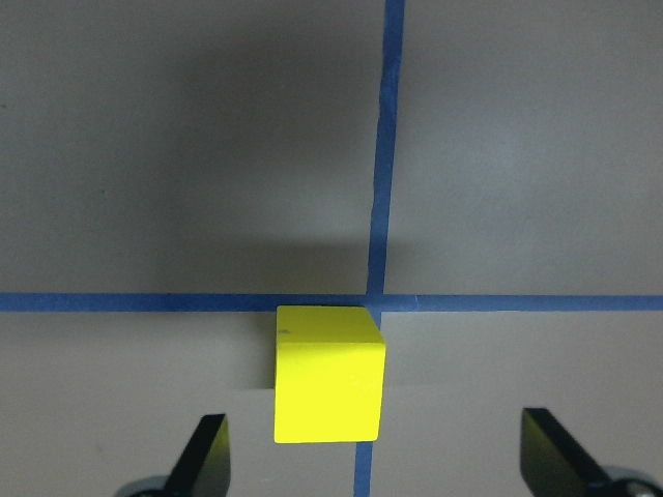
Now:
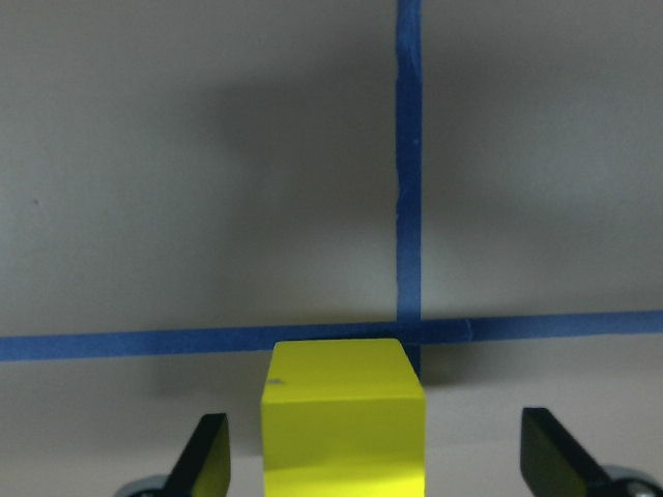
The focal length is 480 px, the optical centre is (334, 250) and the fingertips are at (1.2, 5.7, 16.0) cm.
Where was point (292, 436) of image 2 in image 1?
[297, 369]
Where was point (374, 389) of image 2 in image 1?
[353, 340]
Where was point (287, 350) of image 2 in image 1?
[287, 311]
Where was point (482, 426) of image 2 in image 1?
[421, 372]
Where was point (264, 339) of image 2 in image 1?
[269, 303]
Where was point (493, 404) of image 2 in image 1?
[430, 356]
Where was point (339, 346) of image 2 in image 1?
[325, 310]
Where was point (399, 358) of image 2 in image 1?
[369, 320]
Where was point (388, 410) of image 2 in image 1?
[363, 353]
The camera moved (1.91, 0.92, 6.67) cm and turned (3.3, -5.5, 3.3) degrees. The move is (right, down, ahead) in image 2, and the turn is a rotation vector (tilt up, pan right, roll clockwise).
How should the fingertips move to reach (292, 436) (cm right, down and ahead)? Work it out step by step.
In image 1: (297, 369)
Lens distortion: small
With the camera's turn undone = (297, 369) rotated by (-3.3, 5.5, -3.3) degrees = (351, 399)
Shift in x = 351 - 292 = 59 px
Pixels from centre = 351 - 334 = 17 px
Depth = (focal length * move right - pixels from centre * move ahead) / shift = (480 * 1.91 - 17 * 6.67) / 59 = (916.8 - 113.39) / 59 = 803.41 / 59 = 13.6 cm
Right of the camera = (x - centre x) * depth / focal length = (292 - 334) * 13.6 / 480 = -1.2 cm
Down from the camera = (y - centre y) * depth / focal length = (436 - 250) * 13.6 / 480 = 5.3 cm
Offset = (right, down, depth) - fingertips = (-1.2, 5.3, 13.6) - (1.2, 5.7, 16.0) = (-2.4, -0.4, -2.4) cm
Would the fingertips close on that exact spot? maybe
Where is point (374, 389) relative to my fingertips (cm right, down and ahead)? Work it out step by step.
In image 1: (353, 340)
Lens distortion: small
With the camera's turn undone = (353, 340) rotated by (-3.3, 5.5, -3.3) degrees = (406, 367)
Shift in x = 406 - 374 = 32 px
Pixels from centre = 406 - 334 = 72 px
Depth = (focal length * move right - pixels from centre * move ahead) / shift = (480 * 1.91 - 72 * 6.67) / 32 = (916.8 - 480.24) / 32 = 436.56 / 32 = 13.6 cm
Right of the camera = (x - centre x) * depth / focal length = (374 - 334) * 13.6 / 480 = 1.1 cm
Down from the camera = (y - centre y) * depth / focal length = (389 - 250) * 13.6 / 480 = 3.9 cm
Offset = (right, down, depth) - fingertips = (1.1, 3.9, 13.6) - (1.2, 5.7, 16.0) = (-0.1, -1.8, -2.4) cm
Would the fingertips close on that exact spot? no
